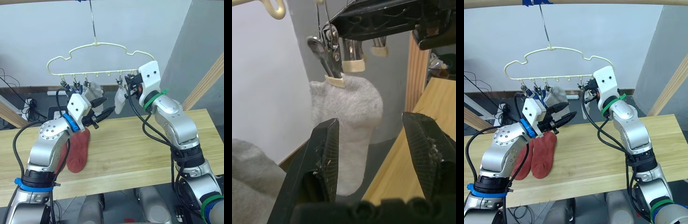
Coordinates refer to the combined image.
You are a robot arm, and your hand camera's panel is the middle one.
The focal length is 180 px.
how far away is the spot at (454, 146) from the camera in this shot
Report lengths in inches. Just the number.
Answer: 2.6
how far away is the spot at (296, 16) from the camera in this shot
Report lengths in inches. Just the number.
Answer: 32.1
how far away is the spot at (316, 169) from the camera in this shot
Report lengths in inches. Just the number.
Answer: 2.5
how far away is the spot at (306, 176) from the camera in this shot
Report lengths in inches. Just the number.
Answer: 2.5
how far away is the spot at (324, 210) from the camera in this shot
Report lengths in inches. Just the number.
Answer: 2.1
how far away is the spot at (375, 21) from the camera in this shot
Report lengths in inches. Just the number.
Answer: 4.6
